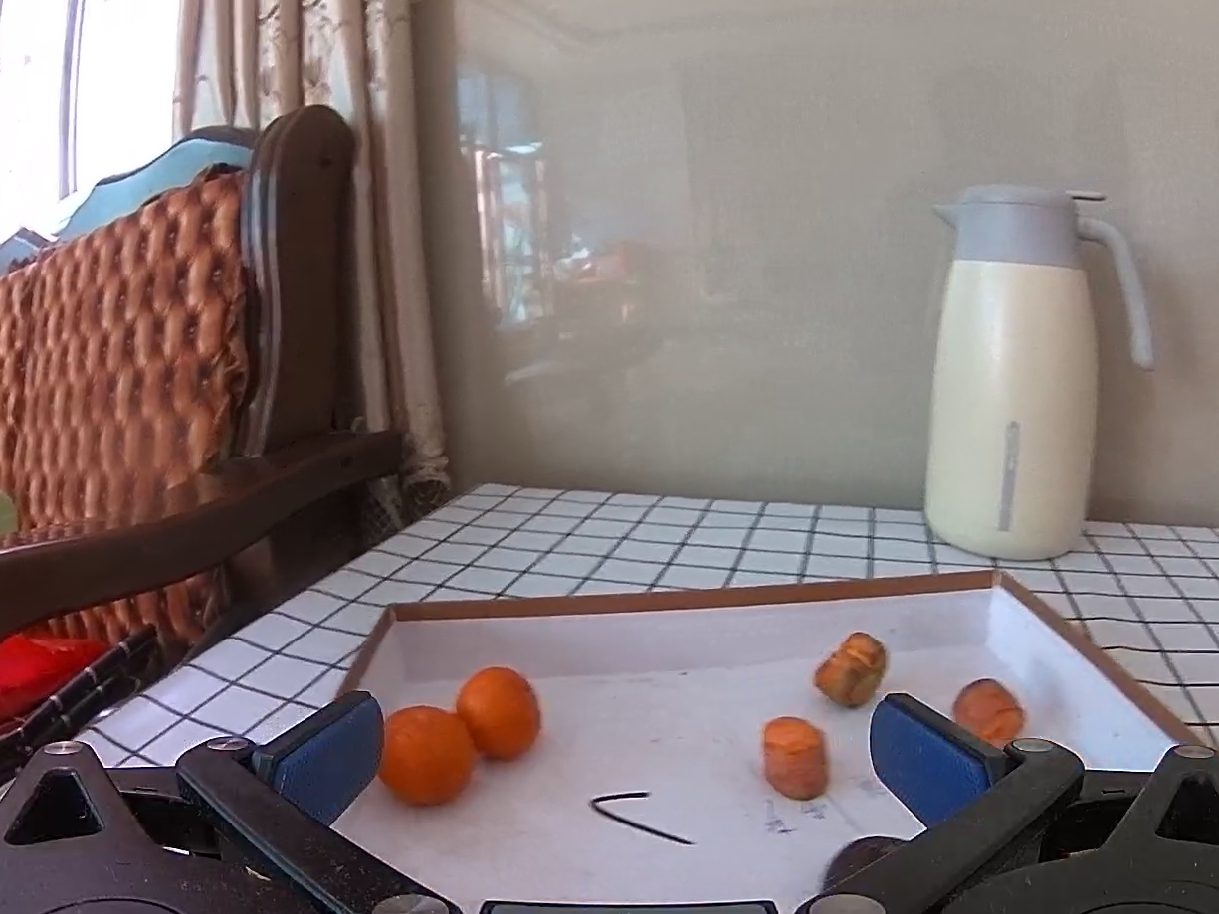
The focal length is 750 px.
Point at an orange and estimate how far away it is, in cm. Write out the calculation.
Position in the image: (500, 710)
Edges: (478, 671), (523, 753)
Size in the image = √((523 − 478)² + (753 − 671)²) = 94 px
Real size ≈ 4.0 cm
Distance = focal length × real size / size in the image = 750 × 4.0 / 94 = 31.9 cm
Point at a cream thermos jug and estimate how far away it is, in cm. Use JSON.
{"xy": [1014, 364], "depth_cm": 46.3}
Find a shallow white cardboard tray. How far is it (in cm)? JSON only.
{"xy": [660, 692], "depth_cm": 36.4}
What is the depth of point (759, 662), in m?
0.382
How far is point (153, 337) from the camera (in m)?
0.626
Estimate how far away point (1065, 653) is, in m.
0.310
